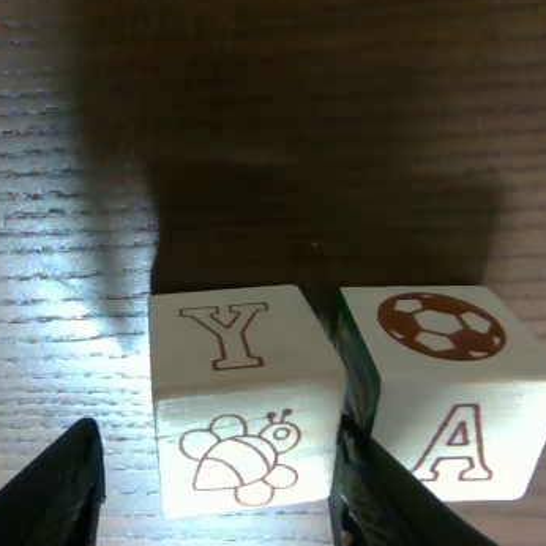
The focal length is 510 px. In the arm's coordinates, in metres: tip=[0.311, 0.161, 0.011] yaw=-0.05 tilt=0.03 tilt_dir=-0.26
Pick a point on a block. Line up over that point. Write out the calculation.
Block: pixel (246, 366)
Going straight down, the gripper lands at: (204, 460)
Error right in the image ≈ 0.007 m
Error up in the image ≈ 0.022 m
Image right, in the arm's axes = (cos(yaw), sin(yaw)) = (cos(-0.05), sin(-0.05)) = (0.999, -0.050)
Image up, in the arm's axes = (-sin(yaw), cos(yaw)) = (0.050, 0.999)
Move = error right · image right + error up · image up = 0.007 · (0.999, -0.050) + 0.022 · (0.050, 0.999) = (0.008, 0.022) m
New position = tip + move = (0.311, 0.161) + (0.008, 0.022) = (0.319, 0.183) m
Length of the move = √(0.008² + 0.022²) = 0.023 m
Lined up to begin with (within 0.02 m)? 0.023 ≥ 0.02, so no
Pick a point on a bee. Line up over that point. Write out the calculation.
Bee: pixel (235, 456)
Going straight down, the gripper lands at: (204, 460)
Error right in the image ≈ 0.005 m
Error up in the image ≈ 0.007 m
Image right, in the arm's axes = (cos(yaw), sin(yaw)) = (cos(-0.05), sin(-0.05)) = (0.999, -0.050)
Image up, in the arm's axes = (-sin(yaw), cos(yaw)) = (0.050, 0.999)
Move = error right · image right + error up · image up = 0.005 · (0.999, -0.050) + 0.007 · (0.050, 0.999) = (0.005, 0.007) m
New position = tip + move = (0.311, 0.161) + (0.005, 0.007) = (0.316, 0.168) m
Length of the move = √(0.005² + 0.007²) = 0.009 m
Lined up to begin with (within 0.02 m)? 0.009 < 0.02, so yes
